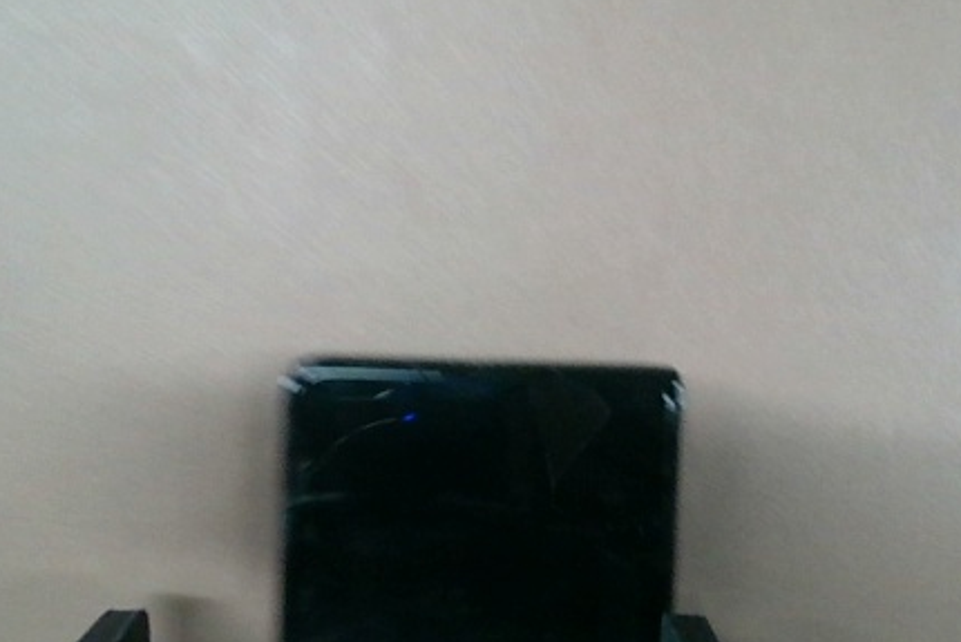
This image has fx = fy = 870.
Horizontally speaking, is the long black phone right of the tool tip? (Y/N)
Y
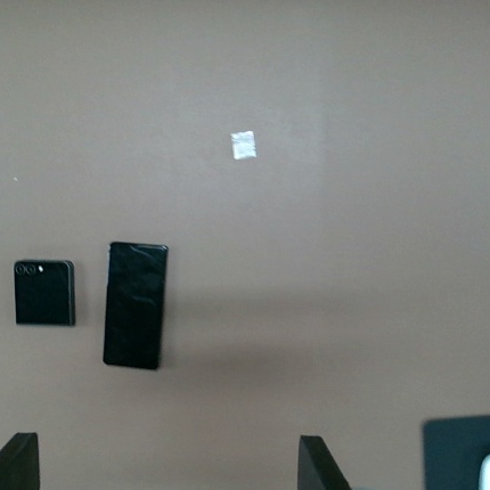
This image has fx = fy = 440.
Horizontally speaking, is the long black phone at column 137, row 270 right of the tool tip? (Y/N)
N
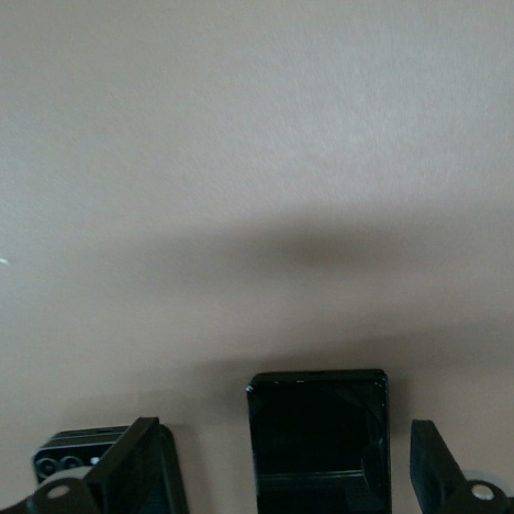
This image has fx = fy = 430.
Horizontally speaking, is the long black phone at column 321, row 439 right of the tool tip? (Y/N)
Y
